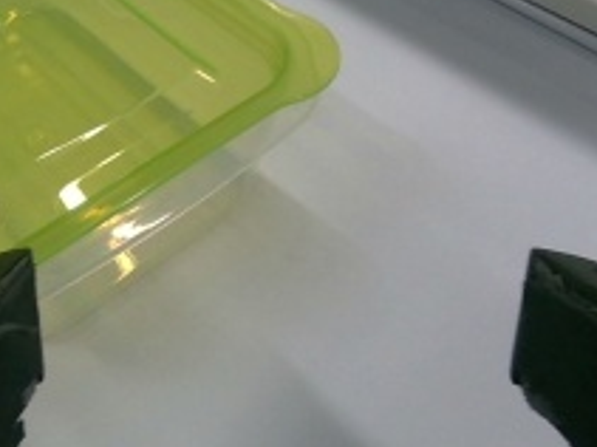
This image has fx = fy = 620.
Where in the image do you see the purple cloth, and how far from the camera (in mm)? not in the image
Would point column 323, row 159 be more than 100 millimeters from the camera in this shot? (yes/no) yes
At what distance from the camera does the container at column 9, row 80 appear? approx. 205 millimeters
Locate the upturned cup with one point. not visible
